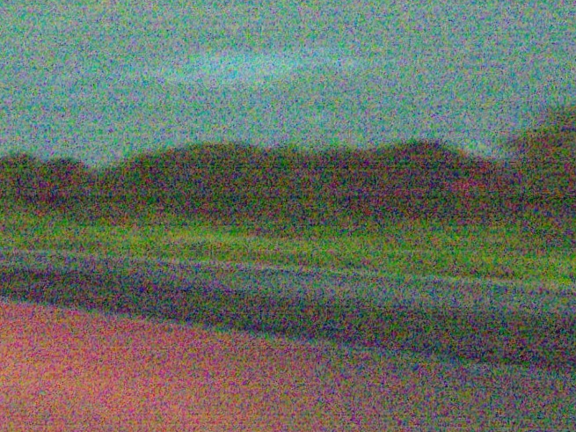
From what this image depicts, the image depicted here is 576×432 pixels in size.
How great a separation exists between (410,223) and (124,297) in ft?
77.3

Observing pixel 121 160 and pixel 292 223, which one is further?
pixel 121 160

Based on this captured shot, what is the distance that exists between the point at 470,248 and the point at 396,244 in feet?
9.14

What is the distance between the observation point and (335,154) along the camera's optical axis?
33.8 meters

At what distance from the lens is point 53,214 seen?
1750 inches

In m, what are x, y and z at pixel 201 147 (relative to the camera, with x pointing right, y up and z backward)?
(-3.88, 2.96, -38.73)

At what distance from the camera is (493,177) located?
100.0 feet

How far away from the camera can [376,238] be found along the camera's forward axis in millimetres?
31117

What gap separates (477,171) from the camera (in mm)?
30737

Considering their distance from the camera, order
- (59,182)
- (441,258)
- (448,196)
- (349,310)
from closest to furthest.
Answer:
(349,310), (441,258), (448,196), (59,182)

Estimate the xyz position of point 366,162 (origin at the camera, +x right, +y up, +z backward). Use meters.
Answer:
(2.90, 2.00, -33.45)

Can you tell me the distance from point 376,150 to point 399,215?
10.1 ft

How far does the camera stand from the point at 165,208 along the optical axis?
3846 centimetres

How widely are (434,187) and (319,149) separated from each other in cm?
576

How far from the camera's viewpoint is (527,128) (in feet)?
95.8

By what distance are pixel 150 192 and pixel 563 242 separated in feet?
61.1

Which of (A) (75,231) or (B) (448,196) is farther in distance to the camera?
(A) (75,231)

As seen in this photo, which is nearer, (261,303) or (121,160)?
(261,303)

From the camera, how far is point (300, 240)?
32888 millimetres

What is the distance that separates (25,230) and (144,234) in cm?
811

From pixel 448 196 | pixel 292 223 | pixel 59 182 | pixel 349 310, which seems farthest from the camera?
pixel 59 182

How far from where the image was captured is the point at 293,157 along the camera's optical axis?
34.4m

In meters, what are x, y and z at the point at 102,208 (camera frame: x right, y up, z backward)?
(-8.78, 0.34, -40.76)
